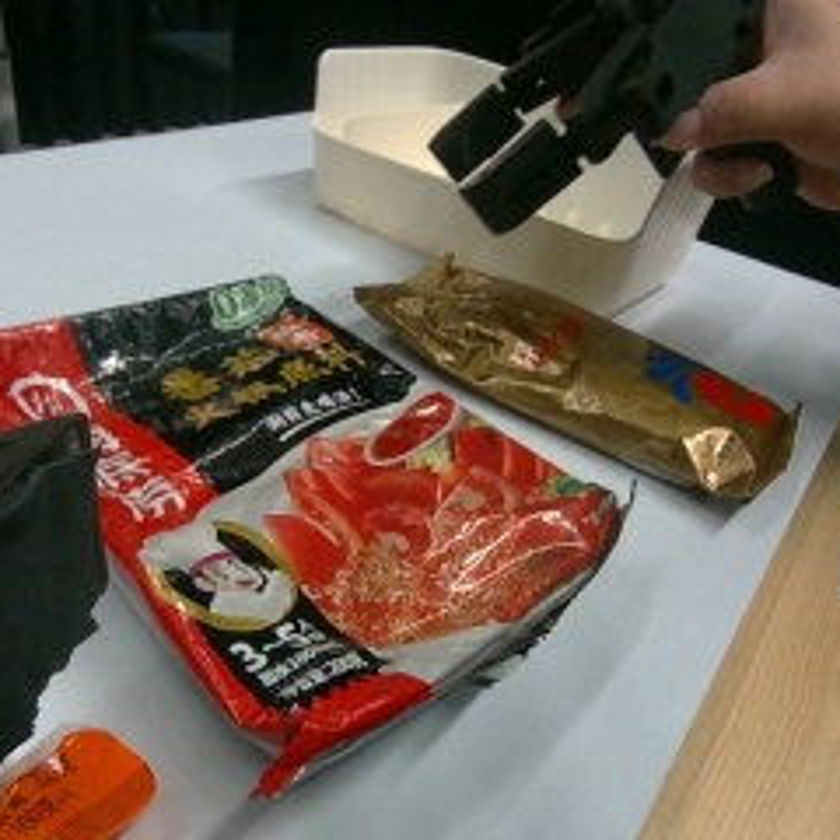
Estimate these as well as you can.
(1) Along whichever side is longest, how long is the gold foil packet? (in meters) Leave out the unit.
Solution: 0.187
